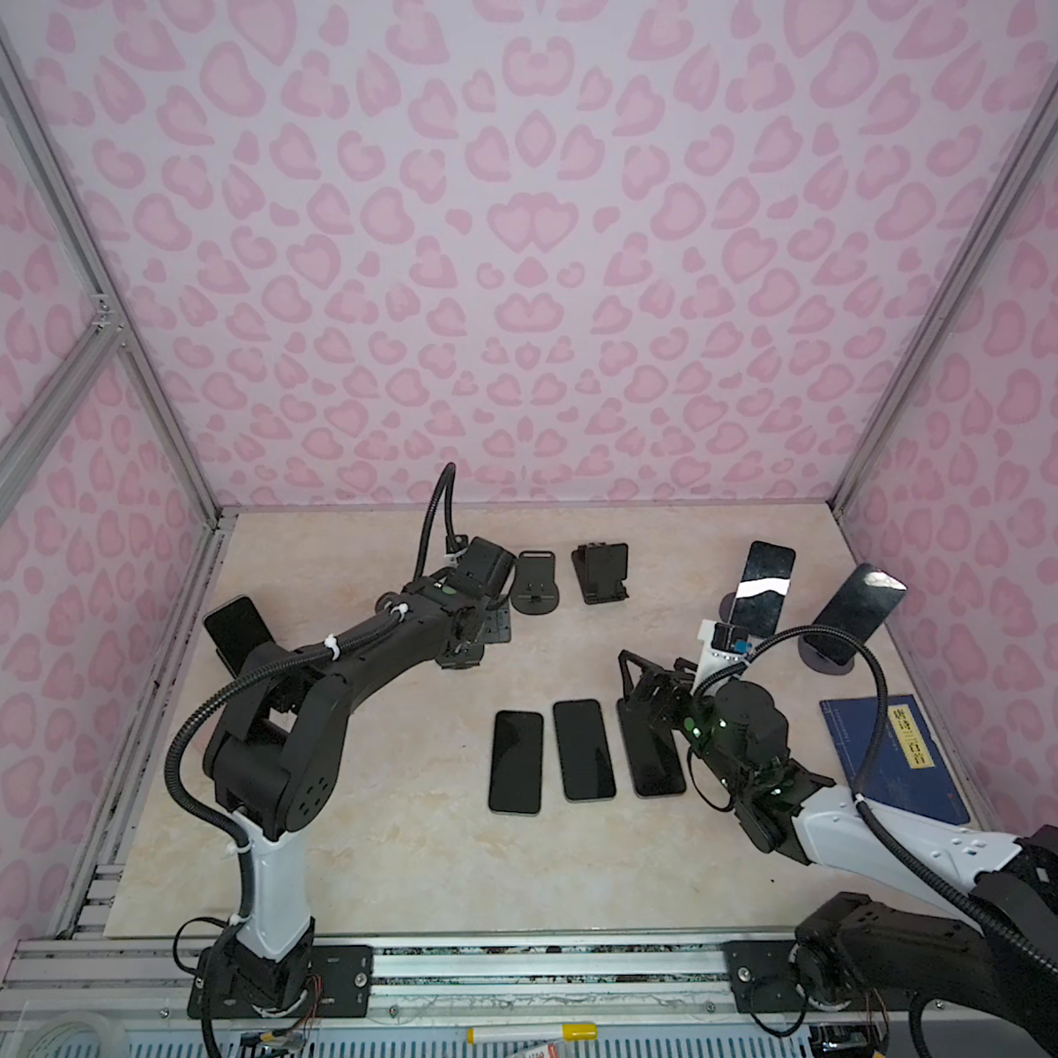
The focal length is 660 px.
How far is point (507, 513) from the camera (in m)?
1.225
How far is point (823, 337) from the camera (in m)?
1.015
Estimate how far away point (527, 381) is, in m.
1.066
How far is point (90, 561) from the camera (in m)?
0.924
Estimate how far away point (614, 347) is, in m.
1.025
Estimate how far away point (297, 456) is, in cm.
116.9
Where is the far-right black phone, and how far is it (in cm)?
(860, 605), 94.2 cm
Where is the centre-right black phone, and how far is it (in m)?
(584, 745), 0.929 m
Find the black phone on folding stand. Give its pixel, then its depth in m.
(651, 745), 1.022 m
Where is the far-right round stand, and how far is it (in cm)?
(816, 659), 102.6 cm
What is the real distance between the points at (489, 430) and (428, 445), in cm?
11.1
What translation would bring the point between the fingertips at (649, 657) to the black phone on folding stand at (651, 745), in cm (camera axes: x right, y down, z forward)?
4.1, 15.9, 16.0
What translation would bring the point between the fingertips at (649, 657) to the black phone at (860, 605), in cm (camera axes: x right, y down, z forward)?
32.1, -6.3, 8.0
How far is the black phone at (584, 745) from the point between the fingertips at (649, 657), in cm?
16.7
